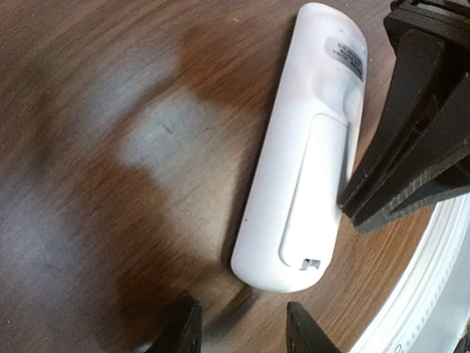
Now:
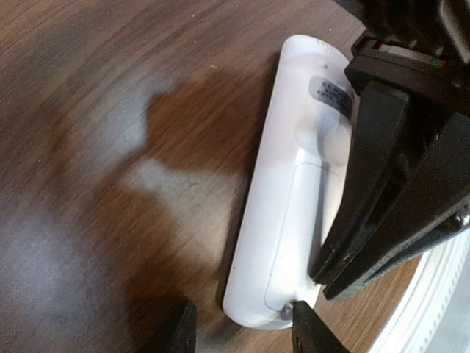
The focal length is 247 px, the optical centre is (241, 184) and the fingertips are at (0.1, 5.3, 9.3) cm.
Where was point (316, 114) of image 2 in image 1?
[332, 70]
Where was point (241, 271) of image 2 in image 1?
[253, 222]
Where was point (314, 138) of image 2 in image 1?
[330, 92]
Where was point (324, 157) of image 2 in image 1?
[339, 110]
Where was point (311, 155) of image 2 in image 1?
[327, 107]
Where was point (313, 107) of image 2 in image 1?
[329, 63]
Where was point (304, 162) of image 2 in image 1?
[321, 112]
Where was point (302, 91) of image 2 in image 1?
[320, 48]
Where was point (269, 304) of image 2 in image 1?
[285, 259]
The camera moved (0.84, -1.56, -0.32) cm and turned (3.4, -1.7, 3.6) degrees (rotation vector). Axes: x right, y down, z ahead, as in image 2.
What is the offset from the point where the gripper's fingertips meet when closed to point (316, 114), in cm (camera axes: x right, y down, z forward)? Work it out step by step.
Match in image 1: (332, 70)
Lens distortion: too large to triangulate
Estimated depth ≈ 9.9 cm
Right of the camera ≈ 3.2 cm
Down from the camera ≈ -3.0 cm
From the fingertips = (right, down, depth) − fingertips = (3.2, -3.0, 9.9) − (0.1, 5.3, 9.3) = (3.1, -8.3, 0.6) cm
Between the fingers? no
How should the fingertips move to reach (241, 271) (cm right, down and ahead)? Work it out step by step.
Match in image 1: (253, 222)
Lens distortion: too large to triangulate
Estimated depth ≈ 9.4 cm
Right of the camera ≈ 0.0 cm
Down from the camera ≈ 3.5 cm
From the fingertips = (right, down, depth) − fingertips = (0.0, 3.5, 9.4) − (0.1, 5.3, 9.3) = (-0.1, -1.8, 0.1) cm
Between the fingers? maybe
